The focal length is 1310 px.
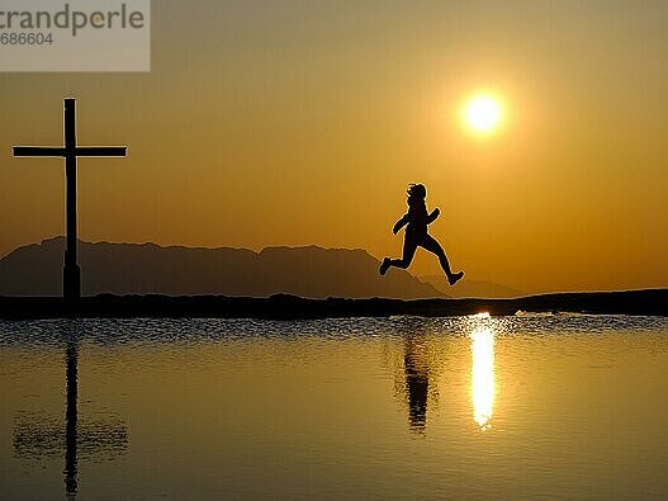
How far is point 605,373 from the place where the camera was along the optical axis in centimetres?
1861

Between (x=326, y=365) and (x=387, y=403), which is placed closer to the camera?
(x=387, y=403)

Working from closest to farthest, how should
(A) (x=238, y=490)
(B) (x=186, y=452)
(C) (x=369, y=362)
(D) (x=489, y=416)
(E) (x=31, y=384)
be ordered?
(A) (x=238, y=490) < (B) (x=186, y=452) < (D) (x=489, y=416) < (E) (x=31, y=384) < (C) (x=369, y=362)

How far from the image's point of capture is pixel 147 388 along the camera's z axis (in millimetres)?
16681

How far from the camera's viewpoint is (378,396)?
1578 centimetres

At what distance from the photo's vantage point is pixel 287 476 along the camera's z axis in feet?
34.3

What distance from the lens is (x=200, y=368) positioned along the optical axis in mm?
19398

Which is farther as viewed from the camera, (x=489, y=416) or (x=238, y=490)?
(x=489, y=416)

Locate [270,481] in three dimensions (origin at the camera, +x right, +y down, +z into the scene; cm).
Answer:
(-50, 181, 1023)

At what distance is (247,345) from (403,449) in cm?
1216

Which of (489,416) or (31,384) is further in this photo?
(31,384)

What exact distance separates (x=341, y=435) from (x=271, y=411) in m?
1.96

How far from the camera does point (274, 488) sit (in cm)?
993

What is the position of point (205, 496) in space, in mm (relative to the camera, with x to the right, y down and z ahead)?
(-943, 1811, 9635)

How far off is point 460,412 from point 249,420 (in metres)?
2.35

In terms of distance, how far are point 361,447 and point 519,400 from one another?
156 inches

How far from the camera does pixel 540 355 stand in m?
21.4

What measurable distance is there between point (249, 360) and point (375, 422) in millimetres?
7357

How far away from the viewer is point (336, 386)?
55.2 feet

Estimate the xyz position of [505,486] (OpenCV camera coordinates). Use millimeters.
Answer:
(1307, 1801, 9984)

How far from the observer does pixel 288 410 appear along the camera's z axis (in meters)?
14.6

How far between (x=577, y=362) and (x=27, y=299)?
1614 cm

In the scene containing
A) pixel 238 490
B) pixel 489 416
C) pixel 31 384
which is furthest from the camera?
pixel 31 384
